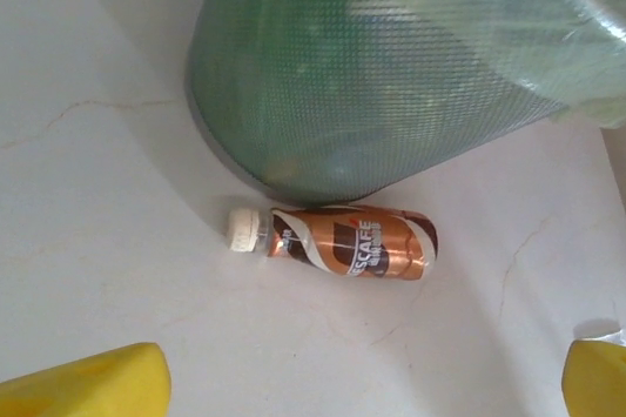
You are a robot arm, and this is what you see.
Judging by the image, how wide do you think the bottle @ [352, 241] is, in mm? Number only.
50
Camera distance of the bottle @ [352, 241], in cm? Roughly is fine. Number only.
35
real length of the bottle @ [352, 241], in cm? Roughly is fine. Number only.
16
